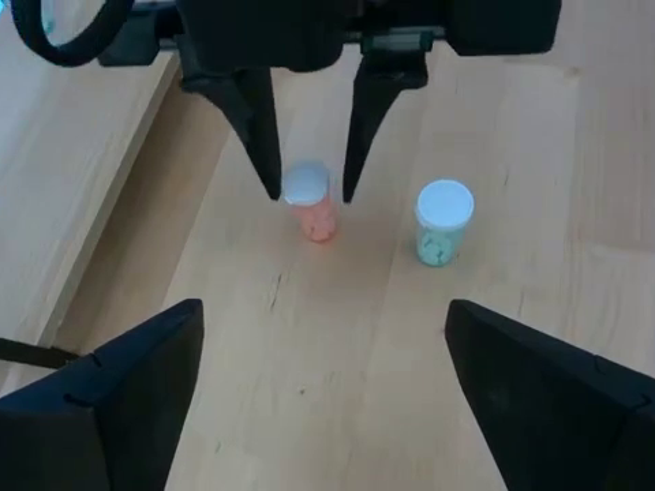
fingers to the white cap at (306, 182) forward along the gripper's axis (cm)	14
fingertip plane to the pale green bottle at (441, 222) (cm)	11
the pale green bottle at (441, 222) side-to-side offset from the jaws (cm; count right as positive)	7
